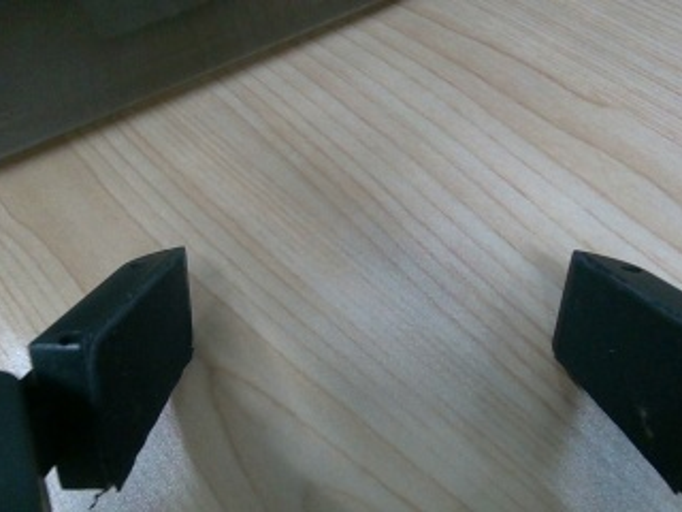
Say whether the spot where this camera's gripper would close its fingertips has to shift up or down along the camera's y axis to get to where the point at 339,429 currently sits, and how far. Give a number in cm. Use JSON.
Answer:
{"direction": "down", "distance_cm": 2.9}

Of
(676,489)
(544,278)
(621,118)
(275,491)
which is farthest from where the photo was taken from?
(621,118)

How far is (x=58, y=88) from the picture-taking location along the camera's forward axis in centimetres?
11.8

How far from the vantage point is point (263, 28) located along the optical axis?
0.140 m

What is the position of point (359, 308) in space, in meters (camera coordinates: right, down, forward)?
(0.004, 0.012, 0.106)

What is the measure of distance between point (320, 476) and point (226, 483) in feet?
0.060

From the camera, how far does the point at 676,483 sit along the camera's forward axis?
65 millimetres

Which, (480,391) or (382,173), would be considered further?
(382,173)

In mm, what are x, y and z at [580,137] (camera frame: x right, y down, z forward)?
(67, -33, 131)

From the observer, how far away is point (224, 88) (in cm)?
13.7

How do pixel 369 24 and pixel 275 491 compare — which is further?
pixel 369 24

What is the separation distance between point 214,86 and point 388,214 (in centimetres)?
6.7

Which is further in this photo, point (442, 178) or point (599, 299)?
point (442, 178)

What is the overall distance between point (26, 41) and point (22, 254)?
0.166 ft

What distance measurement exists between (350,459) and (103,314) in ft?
0.179

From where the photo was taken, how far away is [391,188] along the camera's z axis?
0.399 feet

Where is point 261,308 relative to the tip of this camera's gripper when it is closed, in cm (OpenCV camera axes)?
(-2.4, 0.5, -0.7)

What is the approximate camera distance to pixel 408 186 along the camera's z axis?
12.2cm

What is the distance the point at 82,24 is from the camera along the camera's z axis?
110 millimetres

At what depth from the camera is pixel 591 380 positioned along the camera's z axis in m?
0.082

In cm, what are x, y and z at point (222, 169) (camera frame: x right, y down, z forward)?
(-3.2, -2.3, 12.3)

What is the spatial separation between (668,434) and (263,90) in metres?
0.124

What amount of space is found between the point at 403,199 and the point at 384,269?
0.021 m

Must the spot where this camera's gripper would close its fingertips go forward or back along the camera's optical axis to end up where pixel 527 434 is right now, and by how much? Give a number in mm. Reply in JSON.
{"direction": "back", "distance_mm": 18}

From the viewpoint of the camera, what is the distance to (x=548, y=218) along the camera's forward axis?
11.8 cm

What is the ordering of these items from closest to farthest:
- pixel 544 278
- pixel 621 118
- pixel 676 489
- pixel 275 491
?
1. pixel 676 489
2. pixel 275 491
3. pixel 544 278
4. pixel 621 118

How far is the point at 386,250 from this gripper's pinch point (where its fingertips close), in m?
0.009
